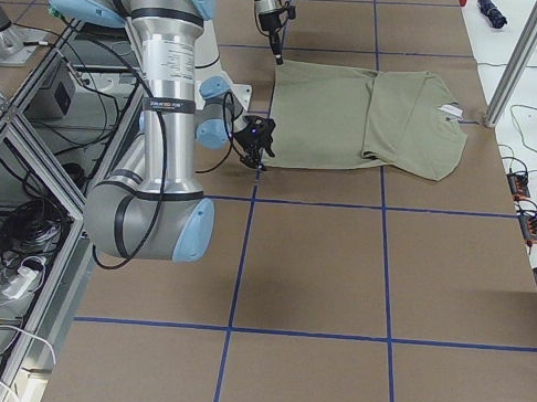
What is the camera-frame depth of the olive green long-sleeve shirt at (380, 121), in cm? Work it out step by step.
Edge pixels: (296, 114), (464, 128)
Physical size ≈ 59.5 cm
Size in pixels = √((464 − 296)² + (128 − 114)²) = 169 px
Focal length ≈ 410 px
Distance = focal length × physical size / size in pixels = 410 × 59.5 / 169 = 144.3 cm
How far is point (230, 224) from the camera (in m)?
1.199
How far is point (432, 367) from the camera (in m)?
0.969
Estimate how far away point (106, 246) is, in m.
0.710
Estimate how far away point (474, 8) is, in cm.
208.5
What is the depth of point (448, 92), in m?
1.531
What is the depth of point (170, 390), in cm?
93.8
